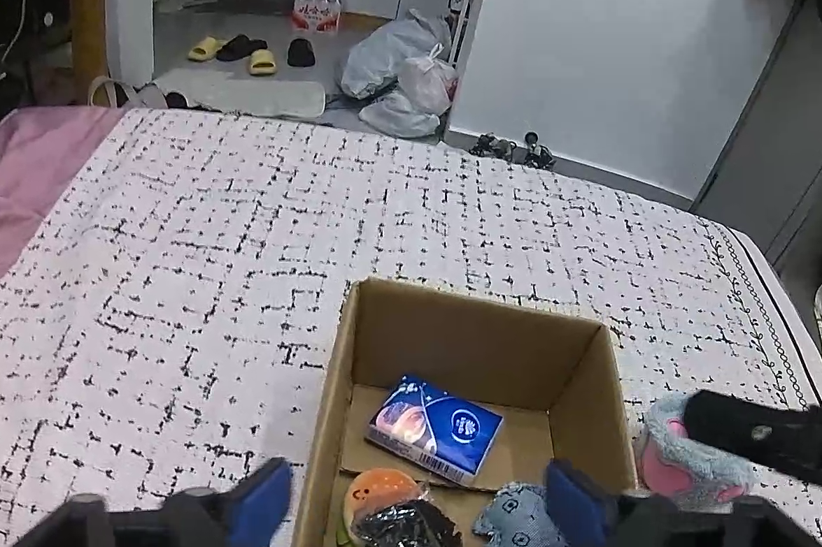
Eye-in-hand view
Q: The cardboard box at <541, 369> from the white patterned bedspread at <148, 351>, distance? (in centimeters) A rough figure will do. Answer in JSON.
A: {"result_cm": 28}
Q: What gripper opening do I need for the blue tissue pack at <444, 432>? (in centimeters) A rough figure will do. Answer in JSON.
A: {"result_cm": 7}
Q: Estimate depth: the white patterned bedspread at <148, 351>. (in centimeters) A rough figure will do. Answer in JSON.
A: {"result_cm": 35}
